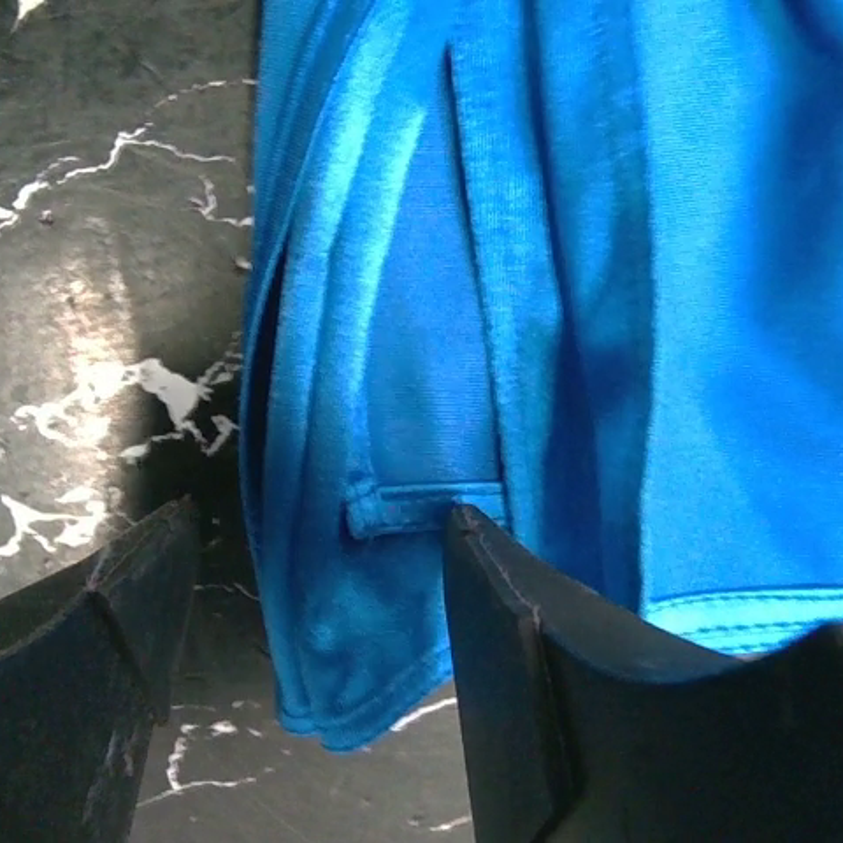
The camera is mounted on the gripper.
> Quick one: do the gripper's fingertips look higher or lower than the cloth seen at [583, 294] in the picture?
lower
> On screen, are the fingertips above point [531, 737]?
yes
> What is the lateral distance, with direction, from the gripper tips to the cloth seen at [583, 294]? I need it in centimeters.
5.2 cm right
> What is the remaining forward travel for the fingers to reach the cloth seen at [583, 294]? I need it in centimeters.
2.9 cm
